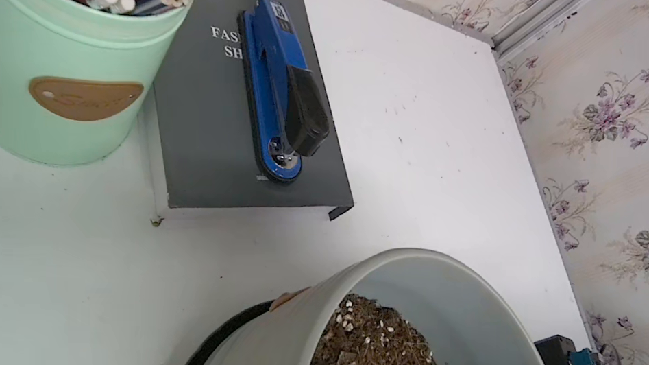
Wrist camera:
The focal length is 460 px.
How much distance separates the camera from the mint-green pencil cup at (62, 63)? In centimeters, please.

23.2 cm

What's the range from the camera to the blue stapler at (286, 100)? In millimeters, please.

363 mm

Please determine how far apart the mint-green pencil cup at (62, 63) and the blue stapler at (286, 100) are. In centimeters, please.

16.3 cm

